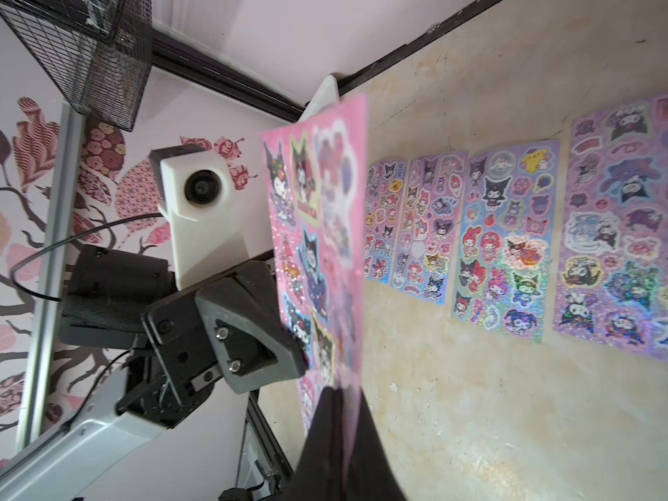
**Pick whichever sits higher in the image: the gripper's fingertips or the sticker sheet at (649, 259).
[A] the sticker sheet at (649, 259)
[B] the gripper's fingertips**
A

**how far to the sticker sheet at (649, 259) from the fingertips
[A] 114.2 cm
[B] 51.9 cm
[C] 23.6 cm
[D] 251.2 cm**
C

